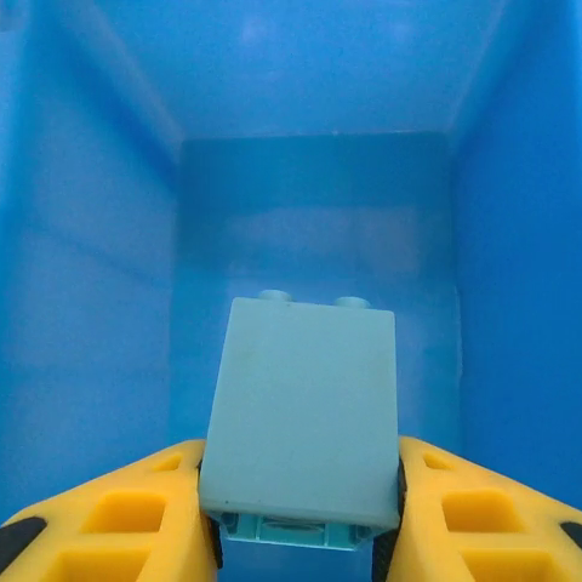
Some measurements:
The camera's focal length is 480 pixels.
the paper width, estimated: Not in frame
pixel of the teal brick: [302, 406]
